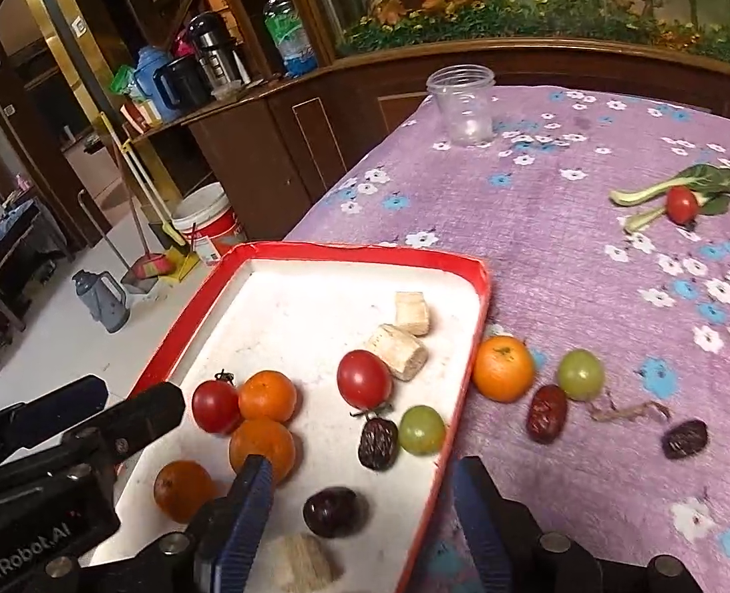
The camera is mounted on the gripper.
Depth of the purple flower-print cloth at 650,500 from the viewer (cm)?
14.5 centimetres or so.
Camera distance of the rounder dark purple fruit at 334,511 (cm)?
The camera is 16.7 centimetres from the rounder dark purple fruit at 334,511.
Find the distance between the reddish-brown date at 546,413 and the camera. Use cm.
Somewhere near 18.3 centimetres.
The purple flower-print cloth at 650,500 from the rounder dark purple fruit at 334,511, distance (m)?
Roughly 0.156 metres in a straight line.
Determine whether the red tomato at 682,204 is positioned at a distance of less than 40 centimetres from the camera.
Yes
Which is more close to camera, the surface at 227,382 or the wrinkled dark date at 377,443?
The wrinkled dark date at 377,443 is closest.
